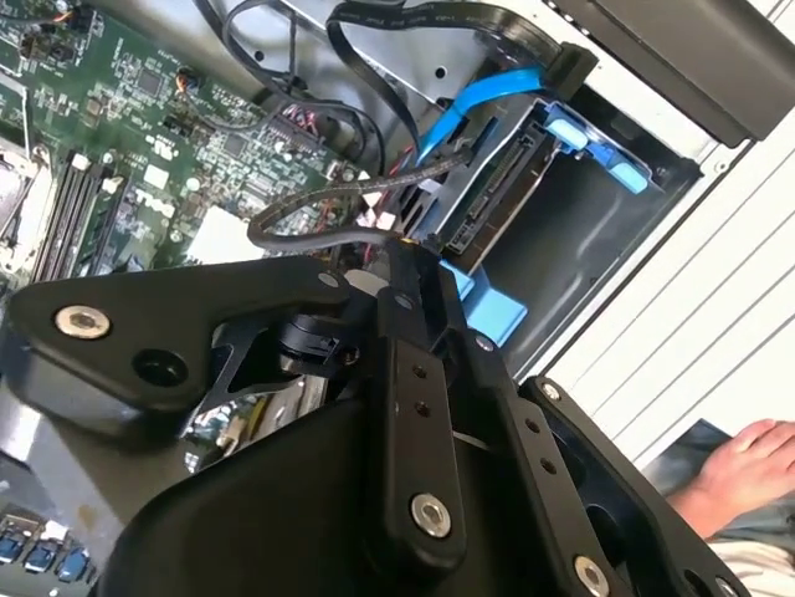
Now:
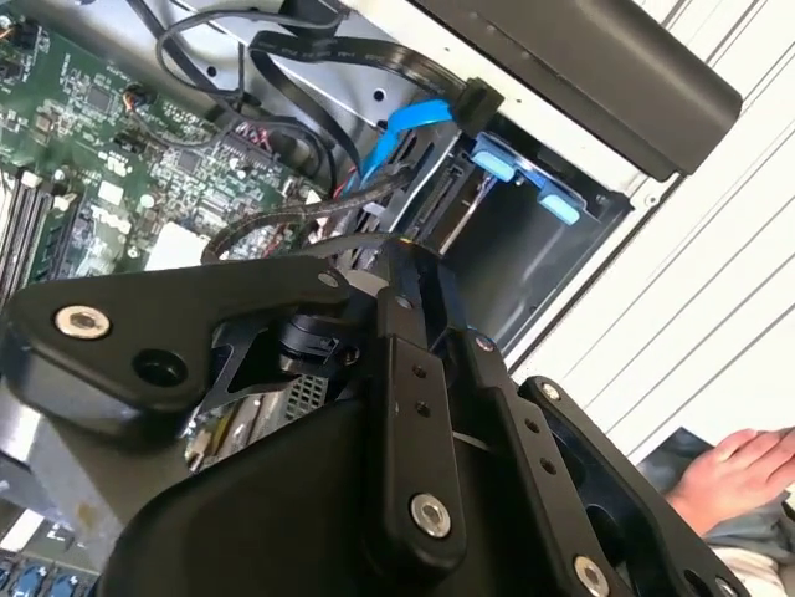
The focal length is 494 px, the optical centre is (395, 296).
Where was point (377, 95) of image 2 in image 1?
[438, 72]
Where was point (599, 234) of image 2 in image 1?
[663, 203]
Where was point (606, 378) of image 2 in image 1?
[636, 364]
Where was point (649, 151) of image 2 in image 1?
[723, 117]
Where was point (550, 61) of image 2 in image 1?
[633, 28]
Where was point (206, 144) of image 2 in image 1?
[253, 128]
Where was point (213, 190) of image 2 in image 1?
[257, 174]
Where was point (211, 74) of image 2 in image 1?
[259, 58]
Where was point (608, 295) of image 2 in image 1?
[639, 280]
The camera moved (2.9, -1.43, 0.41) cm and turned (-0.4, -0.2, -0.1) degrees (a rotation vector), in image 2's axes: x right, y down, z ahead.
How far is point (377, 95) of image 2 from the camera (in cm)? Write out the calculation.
Same point in image 1: (438, 72)
Lens distortion: small
With the camera's turn undone = (438, 72) rotated by (0.4, 0.2, 0.1) degrees = (440, 68)
Shift in x = 440 - 377 = 63 px
Pixels from centre = 440 - 395 = 45 px
Depth = (focal length * move right - pixels from centre * move ahead) / shift = (494 * 2.9 - 45 * 0.41) / 63 = (1432.6 - 18.45) / 63 = 1414.15 / 63 = 22.4 cm
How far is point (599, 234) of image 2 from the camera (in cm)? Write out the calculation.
Same point in image 1: (663, 203)
Lens distortion: small
With the camera's turn undone = (663, 203) rotated by (0.4, 0.2, 0.1) degrees = (666, 200)
Shift in x = 666 - 599 = 67 px
Pixels from centre = 666 - 395 = 271 px
Depth = (focal length * move right - pixels from centre * move ahead) / shift = (494 * 2.9 - 271 * 0.41) / 67 = (1432.6 - 111.11) / 67 = 1321.49 / 67 = 19.7 cm
